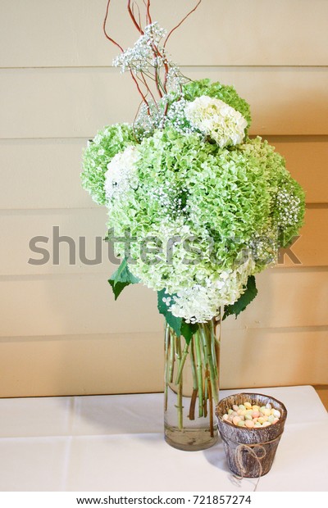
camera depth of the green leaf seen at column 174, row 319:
147 centimetres.
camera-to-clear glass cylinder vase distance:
156 centimetres.
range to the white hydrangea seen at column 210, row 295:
140 centimetres.
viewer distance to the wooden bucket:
147 centimetres.
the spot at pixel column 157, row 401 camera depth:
178 centimetres.
